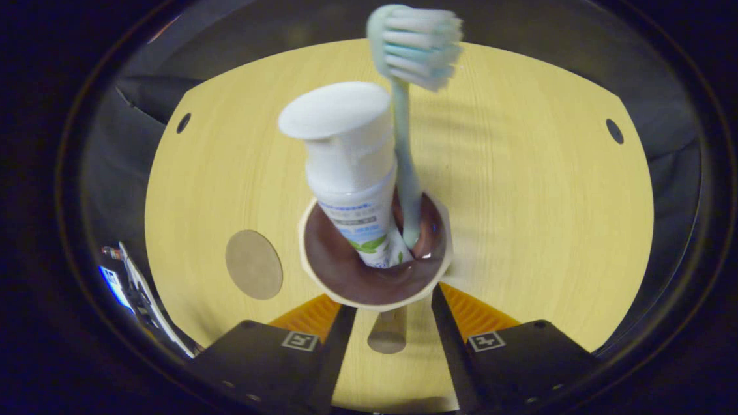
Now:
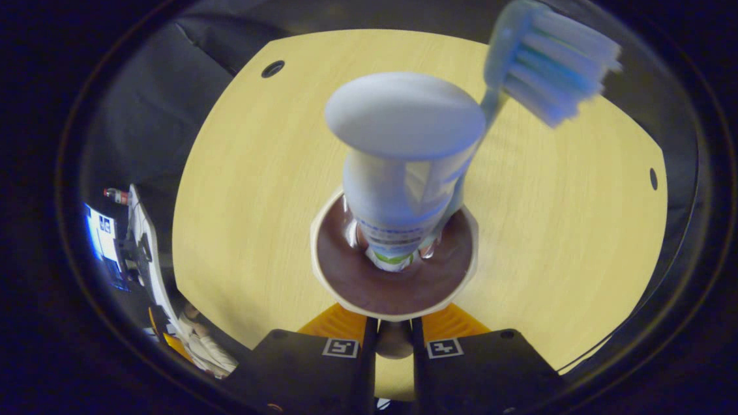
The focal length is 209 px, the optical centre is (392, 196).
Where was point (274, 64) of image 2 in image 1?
[186, 119]
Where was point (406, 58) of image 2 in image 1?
[265, 86]
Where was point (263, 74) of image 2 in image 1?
[179, 131]
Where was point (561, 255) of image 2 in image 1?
[461, 264]
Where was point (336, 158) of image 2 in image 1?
[215, 200]
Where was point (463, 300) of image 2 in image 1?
hidden
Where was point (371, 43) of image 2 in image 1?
[245, 80]
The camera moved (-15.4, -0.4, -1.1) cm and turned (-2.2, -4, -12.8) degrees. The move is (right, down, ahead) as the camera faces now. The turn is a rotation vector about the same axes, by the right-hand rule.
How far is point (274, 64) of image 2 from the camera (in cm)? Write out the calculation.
Same point in image 1: (186, 119)
Lens distortion: too large to triangulate
Estimated depth ≈ 28.9 cm
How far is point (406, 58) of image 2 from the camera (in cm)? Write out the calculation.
Same point in image 1: (265, 86)
Lens distortion: too large to triangulate
Estimated depth ≈ 25.7 cm
